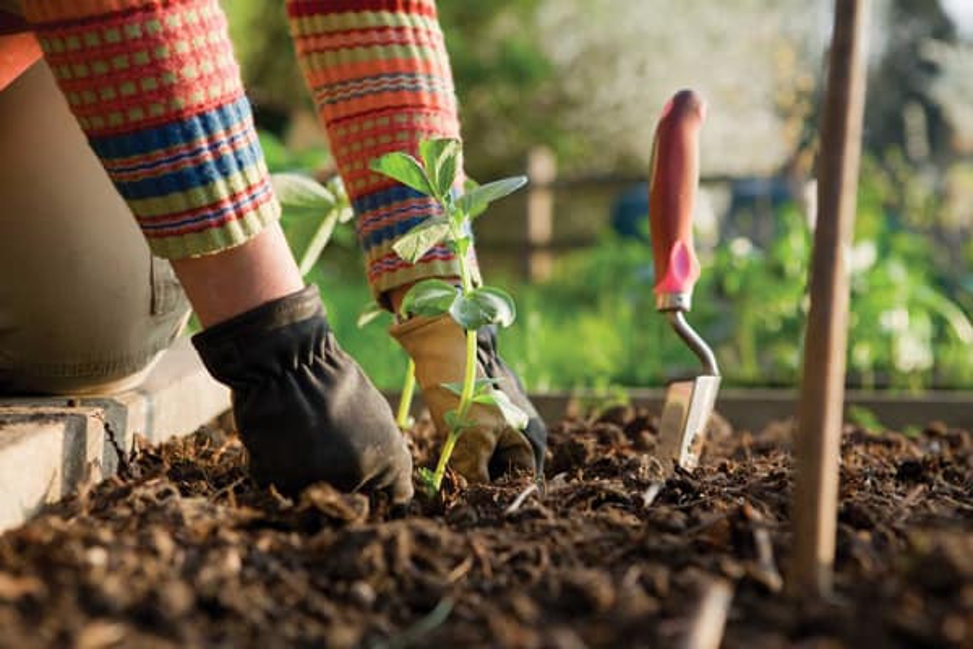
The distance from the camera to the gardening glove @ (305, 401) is 86.6 cm.
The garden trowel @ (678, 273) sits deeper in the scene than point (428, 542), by 20.2 cm.
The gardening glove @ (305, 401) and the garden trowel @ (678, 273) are 27.9 cm apart.
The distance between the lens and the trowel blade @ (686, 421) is 103.1 cm.
